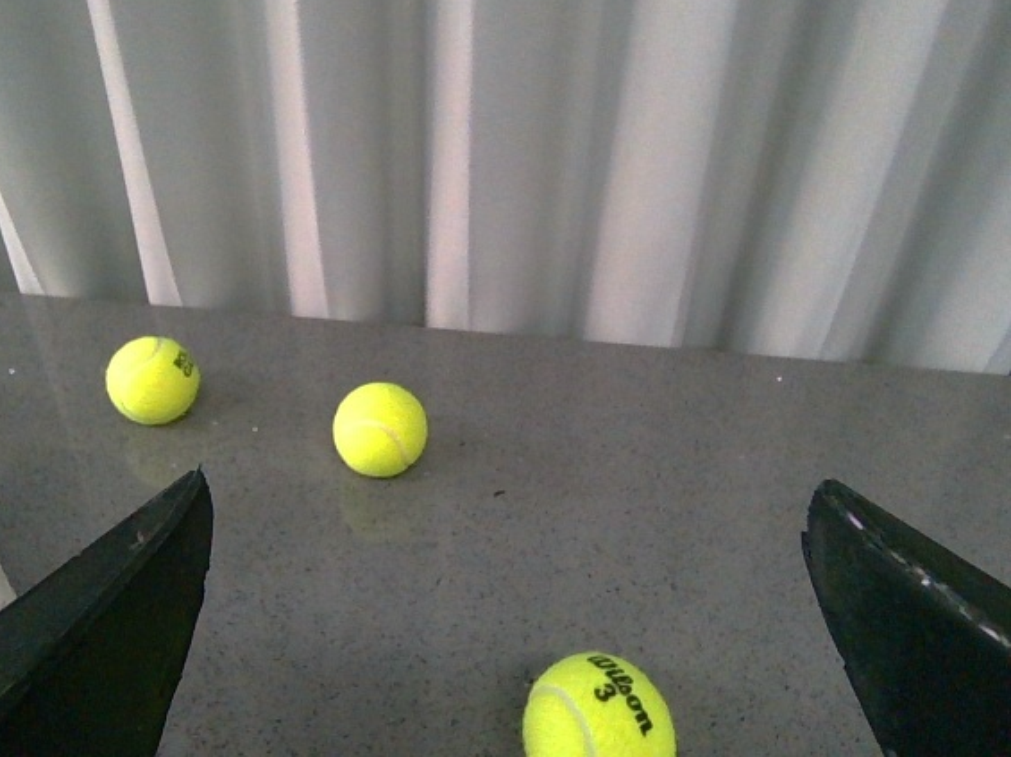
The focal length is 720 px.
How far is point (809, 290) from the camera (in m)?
0.664
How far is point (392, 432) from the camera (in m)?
0.499
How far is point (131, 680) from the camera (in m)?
0.079
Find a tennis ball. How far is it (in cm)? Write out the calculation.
Pixel: (591, 707)
Endpoints: (528, 704), (664, 704)
Span in the image = 664 − 528 = 136 px
Physical span ≈ 6.0 cm
Distance from the camera = focal length × physical span ÷ span in the image = 720 × 6.0 ÷ 136 = 31.8 cm
